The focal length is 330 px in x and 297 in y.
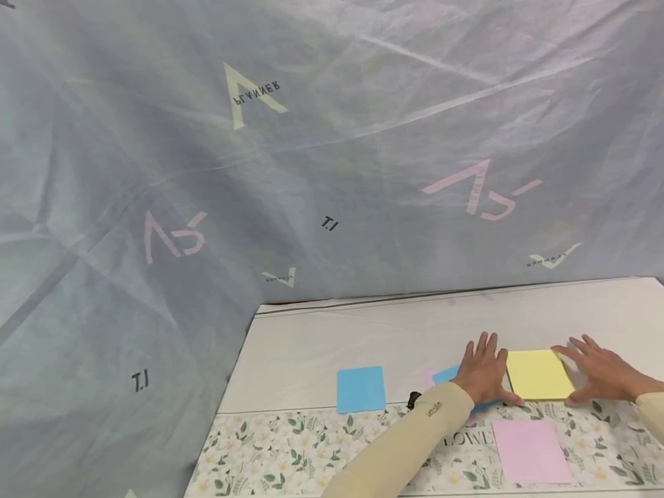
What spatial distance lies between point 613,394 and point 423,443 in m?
0.310

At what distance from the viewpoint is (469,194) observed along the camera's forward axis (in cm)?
53.3

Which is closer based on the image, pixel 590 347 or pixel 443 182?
pixel 443 182

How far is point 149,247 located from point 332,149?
1.214 ft

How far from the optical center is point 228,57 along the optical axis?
17.30 inches

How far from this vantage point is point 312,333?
2.752ft

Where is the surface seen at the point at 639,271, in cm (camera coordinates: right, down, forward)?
(70.6, 5.7, 69.0)

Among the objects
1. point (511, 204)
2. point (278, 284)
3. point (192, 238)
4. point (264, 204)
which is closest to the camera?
point (511, 204)

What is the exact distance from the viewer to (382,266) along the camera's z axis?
0.736 metres

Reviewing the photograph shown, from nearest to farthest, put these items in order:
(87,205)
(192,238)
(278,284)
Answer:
1. (87,205)
2. (192,238)
3. (278,284)

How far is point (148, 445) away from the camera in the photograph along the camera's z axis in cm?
53.2

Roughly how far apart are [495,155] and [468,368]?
0.407m

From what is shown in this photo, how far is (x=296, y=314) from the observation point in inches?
35.83

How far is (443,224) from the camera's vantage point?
1.952ft

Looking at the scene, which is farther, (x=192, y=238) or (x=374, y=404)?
(x=192, y=238)

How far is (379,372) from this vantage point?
693mm

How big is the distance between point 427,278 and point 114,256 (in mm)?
597

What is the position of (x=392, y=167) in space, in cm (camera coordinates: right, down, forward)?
(9.6, -14.2, 50.8)

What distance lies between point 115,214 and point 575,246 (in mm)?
857

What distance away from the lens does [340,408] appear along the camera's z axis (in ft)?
2.179

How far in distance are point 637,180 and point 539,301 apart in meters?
0.343

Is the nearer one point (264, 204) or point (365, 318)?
point (264, 204)

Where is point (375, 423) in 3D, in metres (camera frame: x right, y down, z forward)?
(0.084, 0.372, 0.622)
